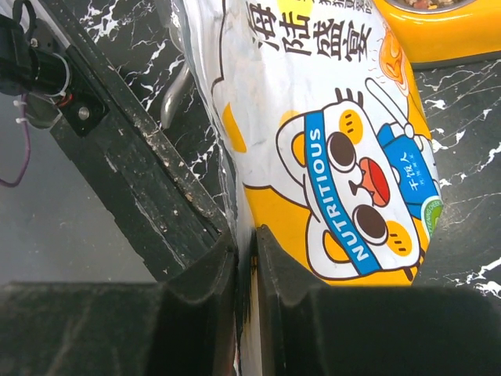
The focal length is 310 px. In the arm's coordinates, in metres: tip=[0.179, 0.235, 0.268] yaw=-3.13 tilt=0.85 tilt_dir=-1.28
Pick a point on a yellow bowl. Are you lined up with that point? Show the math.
Yellow bowl: at (459, 33)
Where the gripper would land if lowered vertically: (308, 196)
Offset right in the picture ≈ 0.152 m
Offset up in the picture ≈ 0.169 m
Picture right, in the arm's axes = (cos(yaw), sin(yaw)) = (cos(-3.13), sin(-3.13)) = (-1.000, -0.012)
Picture up, in the arm's axes = (-sin(yaw), cos(yaw)) = (0.012, -1.000)
Move = offset right · picture right + offset up · picture up = 0.152 · (-1.000, -0.012) + 0.169 · (0.012, -1.000) = (-0.150, -0.171) m
Goal = tip + move = (0.179, 0.235) + (-0.150, -0.171) = (0.029, 0.064) m
Distance to move = √((-0.150)² + (-0.171)²) = 0.227 m
Lined up (within 0.02 m)? 0.227 ≥ 0.02, so no
